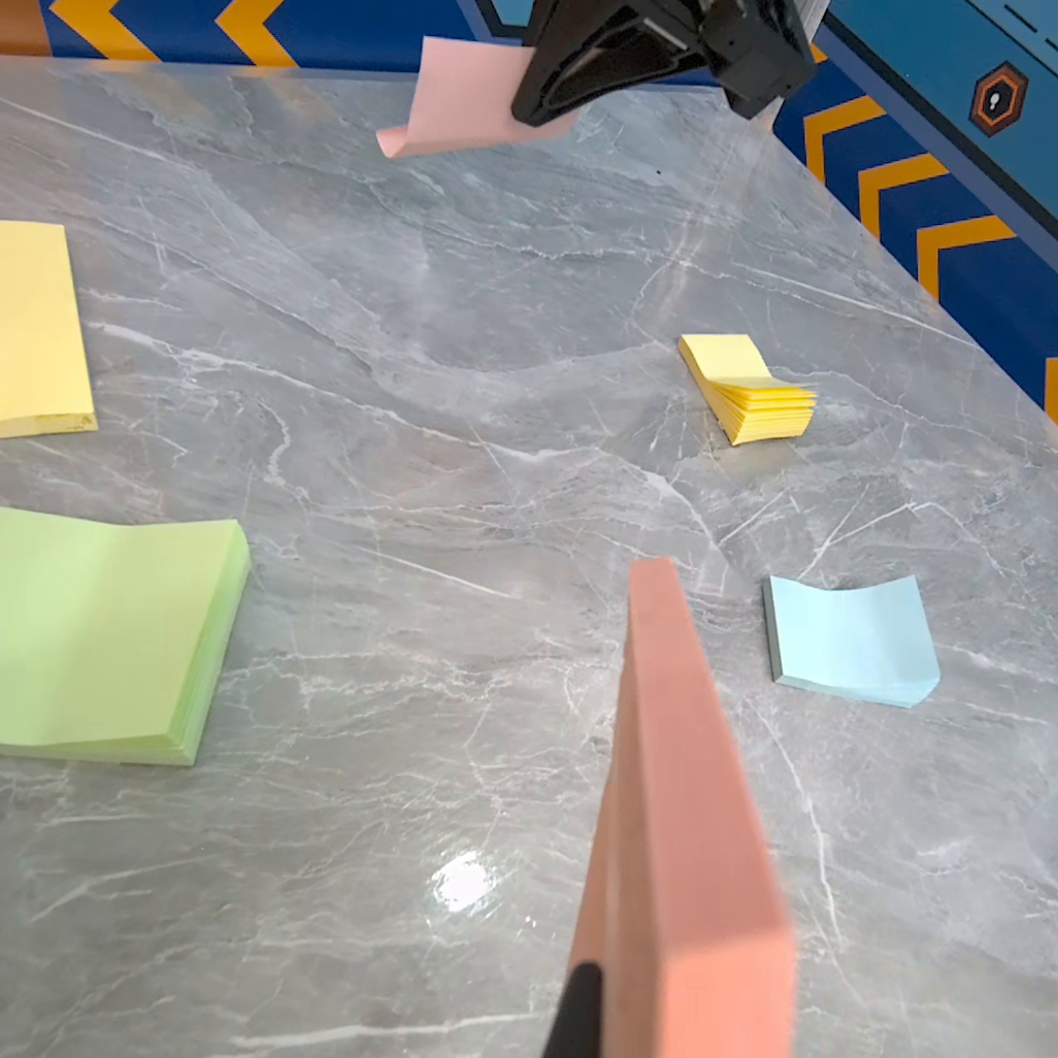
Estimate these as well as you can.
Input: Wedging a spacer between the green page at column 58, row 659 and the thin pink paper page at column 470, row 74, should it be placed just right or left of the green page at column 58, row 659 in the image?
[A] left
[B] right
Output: [B] right
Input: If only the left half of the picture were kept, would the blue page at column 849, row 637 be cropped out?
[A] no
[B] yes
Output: [B] yes
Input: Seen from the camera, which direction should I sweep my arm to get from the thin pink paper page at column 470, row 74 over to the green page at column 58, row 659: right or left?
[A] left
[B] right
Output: [A] left
